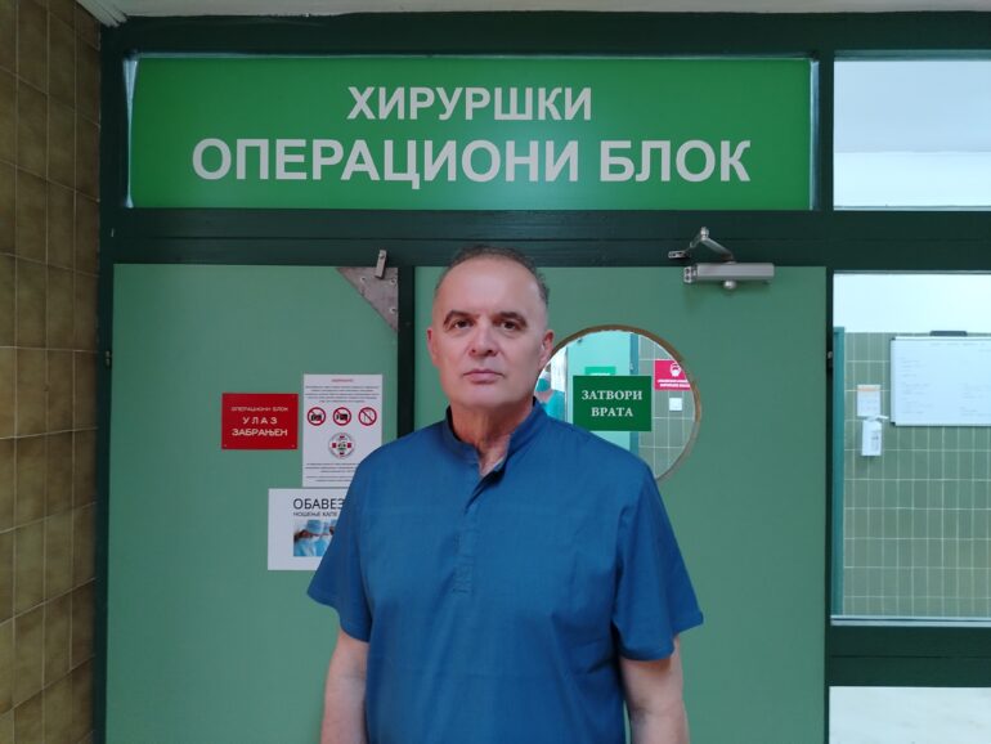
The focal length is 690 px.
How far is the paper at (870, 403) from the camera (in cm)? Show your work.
Endpoints: (868, 384), (868, 418)
Physical size ≈ 22.9 cm
Apparent size = 418 − 384 = 34 px
Depth = focal length × physical size / apparent size = 690 × 22.9 / 34 = 464.7 cm
